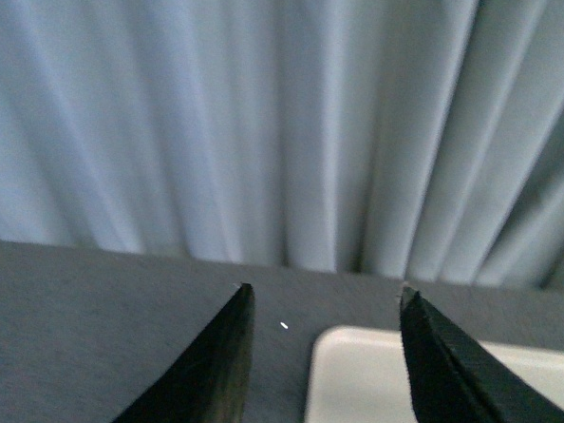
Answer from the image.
Is the distance from the camera to the spot at pixel (135, 154) greater than the distance to the spot at pixel (457, 31)? True or false? -> True
what depth is the spot at pixel (412, 23) at
No need to be exact. -> Approx. 31 cm
the camera and the spot at pixel (204, 153) less than 20 cm apart? True or false? -> False
